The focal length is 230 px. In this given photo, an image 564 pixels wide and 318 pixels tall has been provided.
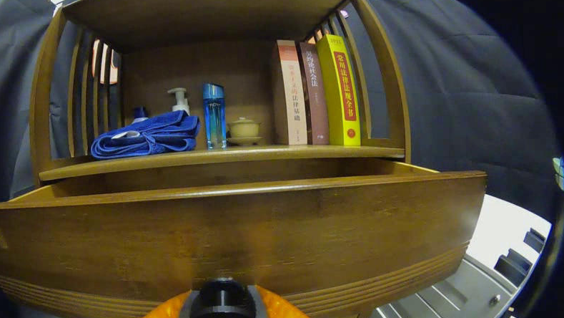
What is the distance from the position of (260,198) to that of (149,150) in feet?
0.944

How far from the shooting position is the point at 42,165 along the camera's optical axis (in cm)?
21.5

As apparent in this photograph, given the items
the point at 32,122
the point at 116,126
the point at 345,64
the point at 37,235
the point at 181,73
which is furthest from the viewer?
the point at 181,73

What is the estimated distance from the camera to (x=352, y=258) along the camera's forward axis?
0.516 feet

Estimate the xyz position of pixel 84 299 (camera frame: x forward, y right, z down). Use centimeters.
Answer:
(9.9, -14.6, 12.0)

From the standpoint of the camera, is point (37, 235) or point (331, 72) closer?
point (37, 235)

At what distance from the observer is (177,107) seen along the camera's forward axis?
0.563 m

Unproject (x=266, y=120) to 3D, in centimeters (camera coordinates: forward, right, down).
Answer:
(66.3, -3.9, -12.5)

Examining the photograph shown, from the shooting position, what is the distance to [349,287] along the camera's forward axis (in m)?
0.157

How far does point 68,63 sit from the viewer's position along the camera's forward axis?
56.0 centimetres

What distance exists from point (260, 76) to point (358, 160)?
16.61 inches

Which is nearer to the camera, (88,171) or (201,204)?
(201,204)

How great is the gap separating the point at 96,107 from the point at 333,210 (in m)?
0.541

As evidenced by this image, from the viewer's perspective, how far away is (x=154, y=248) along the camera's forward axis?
4.74 inches

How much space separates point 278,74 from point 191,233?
19.17 inches

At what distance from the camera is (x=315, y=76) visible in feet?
1.634

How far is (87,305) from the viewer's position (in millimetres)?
98

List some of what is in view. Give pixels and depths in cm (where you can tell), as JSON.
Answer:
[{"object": "wooden drawer", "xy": [229, 234], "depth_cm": 13.3}, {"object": "blue bottle", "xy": [214, 116], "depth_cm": 57.1}, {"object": "small lidded cup", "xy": [244, 128], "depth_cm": 55.9}, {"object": "folded blue towel", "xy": [146, 135], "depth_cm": 34.0}, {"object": "countertop", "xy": [221, 157], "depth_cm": 26.9}, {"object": "round black knob", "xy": [221, 309]}]
